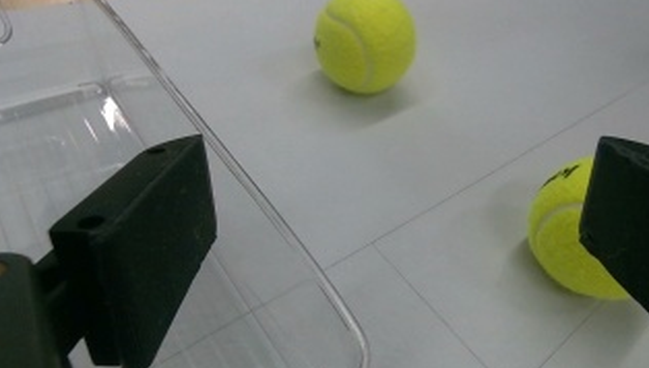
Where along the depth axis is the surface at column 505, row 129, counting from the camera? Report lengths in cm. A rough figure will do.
30 cm.
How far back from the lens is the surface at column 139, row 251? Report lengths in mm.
74 mm or so.
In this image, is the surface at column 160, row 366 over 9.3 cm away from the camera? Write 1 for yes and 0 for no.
1
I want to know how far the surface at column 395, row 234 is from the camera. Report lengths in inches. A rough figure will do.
I'd say 9 in.
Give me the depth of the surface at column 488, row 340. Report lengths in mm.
Roughly 189 mm.
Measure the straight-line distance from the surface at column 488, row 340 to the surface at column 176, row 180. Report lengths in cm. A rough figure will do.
~16 cm
